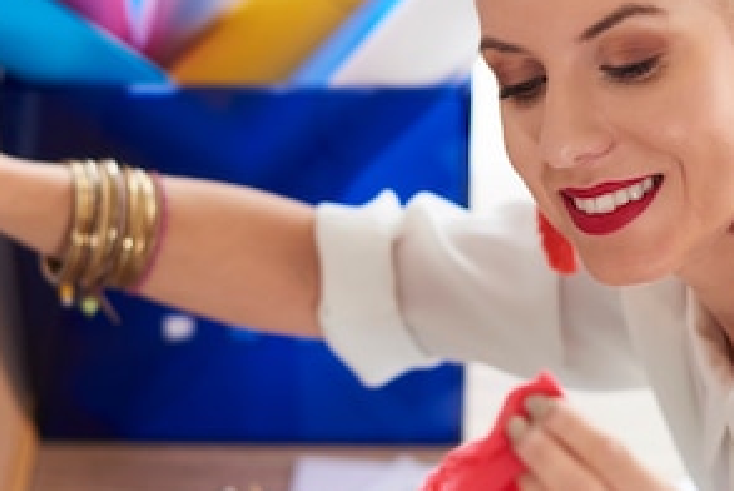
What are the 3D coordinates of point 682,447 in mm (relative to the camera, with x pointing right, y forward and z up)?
(201, 1058, -128)

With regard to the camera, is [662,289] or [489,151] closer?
[662,289]

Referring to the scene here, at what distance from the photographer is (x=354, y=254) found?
1.06 metres

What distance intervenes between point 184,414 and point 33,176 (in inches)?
12.8

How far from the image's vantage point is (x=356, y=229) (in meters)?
1.07

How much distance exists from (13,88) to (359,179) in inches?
10.0

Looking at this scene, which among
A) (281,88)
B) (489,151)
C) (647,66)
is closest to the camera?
(647,66)

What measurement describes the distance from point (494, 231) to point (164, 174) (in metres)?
0.27

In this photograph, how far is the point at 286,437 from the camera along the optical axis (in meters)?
1.30

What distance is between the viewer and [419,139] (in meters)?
1.20

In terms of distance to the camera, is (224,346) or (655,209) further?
(224,346)

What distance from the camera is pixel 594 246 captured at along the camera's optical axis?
0.84 meters

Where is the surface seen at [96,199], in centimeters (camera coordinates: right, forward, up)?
(-17, 104, 3)

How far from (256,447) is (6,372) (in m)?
0.20

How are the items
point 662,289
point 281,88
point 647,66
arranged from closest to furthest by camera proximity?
point 647,66 < point 662,289 < point 281,88

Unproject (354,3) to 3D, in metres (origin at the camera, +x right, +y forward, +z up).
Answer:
(-0.01, 1.21, 0.17)

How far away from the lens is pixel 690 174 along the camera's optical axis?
0.82 meters

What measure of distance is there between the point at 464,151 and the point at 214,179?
0.18 metres

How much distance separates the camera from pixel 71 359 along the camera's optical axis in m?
1.28

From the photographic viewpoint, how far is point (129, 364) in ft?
4.19

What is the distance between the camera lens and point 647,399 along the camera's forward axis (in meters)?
1.33

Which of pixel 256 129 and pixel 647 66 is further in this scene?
pixel 256 129

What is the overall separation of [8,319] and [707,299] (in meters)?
0.57
